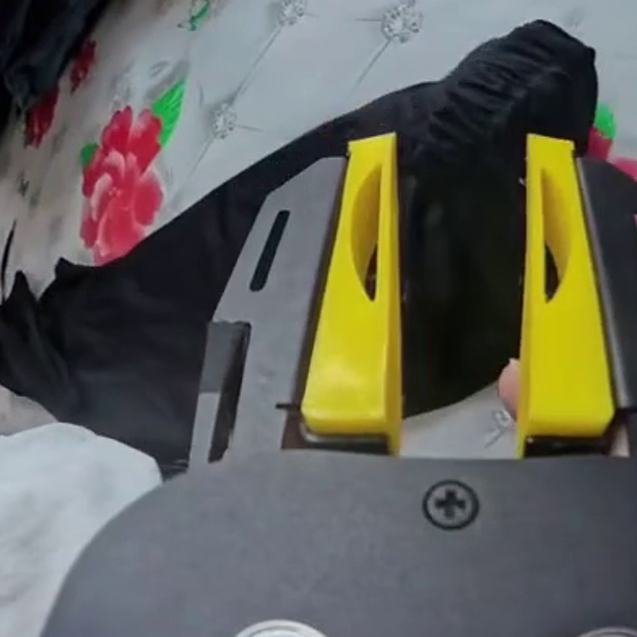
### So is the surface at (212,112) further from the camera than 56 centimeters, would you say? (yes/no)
No

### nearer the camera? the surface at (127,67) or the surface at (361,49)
The surface at (361,49)

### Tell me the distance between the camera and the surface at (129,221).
Around 53.1 centimeters

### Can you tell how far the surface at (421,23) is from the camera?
Around 28.5 centimeters

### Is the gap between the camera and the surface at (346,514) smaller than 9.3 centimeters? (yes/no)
Yes

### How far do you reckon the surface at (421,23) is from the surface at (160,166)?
Around 33.1 centimeters

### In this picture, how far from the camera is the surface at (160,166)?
Around 48.8 centimeters

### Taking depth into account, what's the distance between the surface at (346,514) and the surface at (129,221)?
Around 54.2 centimeters

